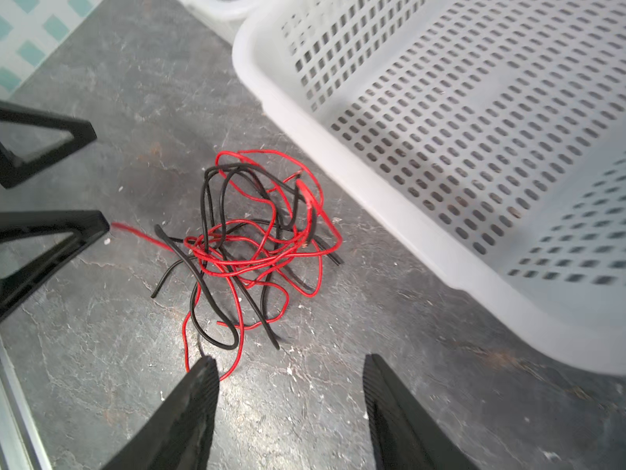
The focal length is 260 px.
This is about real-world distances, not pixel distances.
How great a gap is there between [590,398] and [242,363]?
246 mm

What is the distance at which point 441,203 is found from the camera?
231 millimetres

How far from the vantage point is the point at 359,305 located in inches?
8.87

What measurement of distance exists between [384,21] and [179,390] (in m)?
0.310

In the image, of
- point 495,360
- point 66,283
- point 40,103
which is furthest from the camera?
point 40,103

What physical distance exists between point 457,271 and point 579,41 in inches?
10.83

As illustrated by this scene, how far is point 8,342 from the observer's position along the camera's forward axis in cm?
26.5

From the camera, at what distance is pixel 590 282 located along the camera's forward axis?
14.1 cm

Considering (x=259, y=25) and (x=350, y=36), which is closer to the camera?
(x=259, y=25)

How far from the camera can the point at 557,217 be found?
209 millimetres

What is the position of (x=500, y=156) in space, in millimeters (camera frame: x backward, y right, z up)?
(-237, 157, 63)

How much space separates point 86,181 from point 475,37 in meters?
0.458

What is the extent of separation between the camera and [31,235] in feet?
0.396

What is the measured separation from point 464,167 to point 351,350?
17.3cm

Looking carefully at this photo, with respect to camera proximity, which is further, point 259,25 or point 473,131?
point 473,131

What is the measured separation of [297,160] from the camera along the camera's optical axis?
264 mm

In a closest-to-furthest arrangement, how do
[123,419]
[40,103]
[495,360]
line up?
[495,360]
[123,419]
[40,103]

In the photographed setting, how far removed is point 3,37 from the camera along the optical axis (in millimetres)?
377

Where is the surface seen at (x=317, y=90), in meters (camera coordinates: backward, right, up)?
(-0.246, 0.003, 0.127)

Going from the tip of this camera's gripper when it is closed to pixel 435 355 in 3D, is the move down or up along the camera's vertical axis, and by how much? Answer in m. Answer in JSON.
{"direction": "down", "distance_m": 0.037}

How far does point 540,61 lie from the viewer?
25.0 cm

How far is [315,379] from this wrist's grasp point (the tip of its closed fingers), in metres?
0.134

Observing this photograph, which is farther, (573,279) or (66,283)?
(66,283)

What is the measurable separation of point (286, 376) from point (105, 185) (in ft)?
0.961

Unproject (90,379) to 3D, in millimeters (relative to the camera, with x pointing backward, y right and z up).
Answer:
(-242, -218, -131)

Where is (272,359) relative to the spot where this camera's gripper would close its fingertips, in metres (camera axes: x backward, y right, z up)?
(-0.128, -0.028, -0.050)

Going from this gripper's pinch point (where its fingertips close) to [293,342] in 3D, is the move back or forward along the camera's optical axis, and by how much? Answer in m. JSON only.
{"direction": "forward", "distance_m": 0.129}
